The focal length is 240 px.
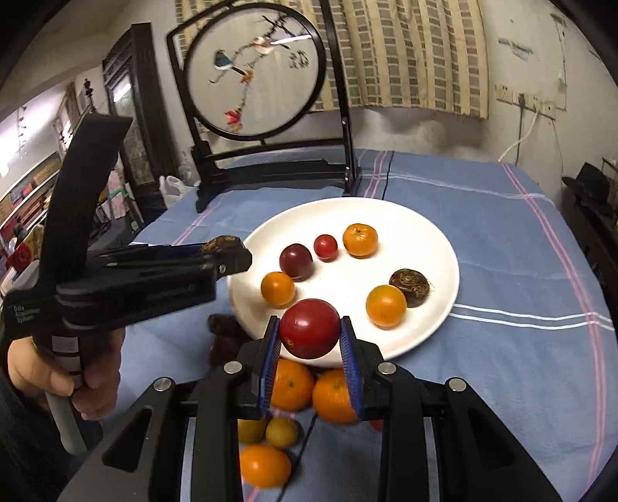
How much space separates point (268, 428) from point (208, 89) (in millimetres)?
547

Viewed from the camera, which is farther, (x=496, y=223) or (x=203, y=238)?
(x=203, y=238)

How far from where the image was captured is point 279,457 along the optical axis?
124 mm

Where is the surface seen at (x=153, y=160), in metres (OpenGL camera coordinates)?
(-1.013, 0.662, -1.182)

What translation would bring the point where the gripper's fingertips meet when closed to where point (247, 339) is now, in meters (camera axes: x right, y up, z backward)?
(-0.060, -0.035, -0.081)

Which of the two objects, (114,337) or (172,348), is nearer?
(114,337)

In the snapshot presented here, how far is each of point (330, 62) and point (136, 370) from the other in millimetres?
535

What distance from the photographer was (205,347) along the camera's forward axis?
0.230 metres

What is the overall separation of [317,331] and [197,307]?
225 mm

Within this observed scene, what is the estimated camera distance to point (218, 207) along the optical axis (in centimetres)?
47.6

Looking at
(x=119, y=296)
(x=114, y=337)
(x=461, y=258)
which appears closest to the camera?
(x=119, y=296)

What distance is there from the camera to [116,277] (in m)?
0.076

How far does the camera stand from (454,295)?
0.188 meters

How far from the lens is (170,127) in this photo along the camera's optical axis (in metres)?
1.238

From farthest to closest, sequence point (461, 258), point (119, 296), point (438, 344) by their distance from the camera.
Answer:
1. point (461, 258)
2. point (438, 344)
3. point (119, 296)

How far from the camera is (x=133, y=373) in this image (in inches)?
8.13

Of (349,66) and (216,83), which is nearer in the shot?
(216,83)

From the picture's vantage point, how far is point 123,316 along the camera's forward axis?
2.93 inches

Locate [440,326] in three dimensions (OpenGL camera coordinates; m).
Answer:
(0.128, -0.063, -0.203)

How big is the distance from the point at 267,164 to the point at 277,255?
0.811ft

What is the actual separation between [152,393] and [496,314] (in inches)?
11.25

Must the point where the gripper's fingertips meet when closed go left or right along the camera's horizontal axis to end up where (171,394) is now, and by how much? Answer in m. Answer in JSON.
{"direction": "left", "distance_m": 0.046}

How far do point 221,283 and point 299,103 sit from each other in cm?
33.0

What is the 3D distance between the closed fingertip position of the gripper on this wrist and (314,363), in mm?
57

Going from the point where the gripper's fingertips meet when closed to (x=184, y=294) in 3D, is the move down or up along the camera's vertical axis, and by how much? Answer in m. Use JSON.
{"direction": "up", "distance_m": 0.021}

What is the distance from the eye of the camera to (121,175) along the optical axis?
1.314 m

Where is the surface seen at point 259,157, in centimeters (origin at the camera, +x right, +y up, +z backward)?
(-16.4, 33.8, -70.1)
